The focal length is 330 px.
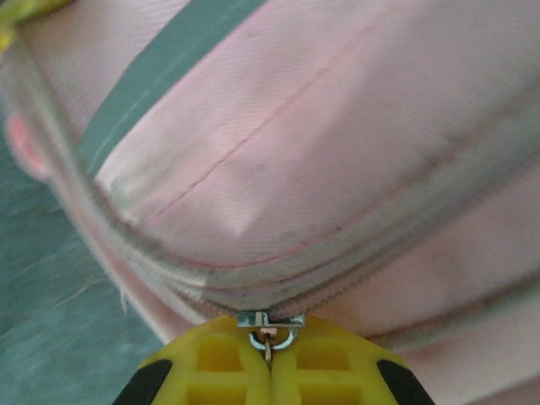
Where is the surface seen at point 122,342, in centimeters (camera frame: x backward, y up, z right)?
(-20.7, -9.0, -9.5)

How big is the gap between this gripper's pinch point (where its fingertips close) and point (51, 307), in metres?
0.209

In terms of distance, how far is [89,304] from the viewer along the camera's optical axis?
0.722 feet

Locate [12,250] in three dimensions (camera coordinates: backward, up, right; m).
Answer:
(-0.250, -0.039, -0.200)

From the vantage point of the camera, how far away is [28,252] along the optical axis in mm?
245

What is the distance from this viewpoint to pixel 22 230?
252 mm

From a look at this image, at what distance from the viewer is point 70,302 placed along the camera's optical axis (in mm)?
225

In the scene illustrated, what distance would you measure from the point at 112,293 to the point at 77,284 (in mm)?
31

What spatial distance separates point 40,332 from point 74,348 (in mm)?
32

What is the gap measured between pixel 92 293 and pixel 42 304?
0.043 metres

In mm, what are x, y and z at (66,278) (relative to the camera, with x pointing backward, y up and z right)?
(-230, -56, -146)

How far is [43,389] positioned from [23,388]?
0.056ft

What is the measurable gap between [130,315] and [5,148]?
0.194m

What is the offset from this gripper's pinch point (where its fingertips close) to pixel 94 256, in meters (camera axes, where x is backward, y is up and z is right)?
(-0.134, -0.005, -0.124)

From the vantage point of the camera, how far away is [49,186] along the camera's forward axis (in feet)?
0.836

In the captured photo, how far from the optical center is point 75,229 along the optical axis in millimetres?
237

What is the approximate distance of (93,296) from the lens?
0.723 ft

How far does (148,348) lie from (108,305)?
41 millimetres

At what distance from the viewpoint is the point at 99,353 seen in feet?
0.686

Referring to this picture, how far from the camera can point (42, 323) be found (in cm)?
22.7
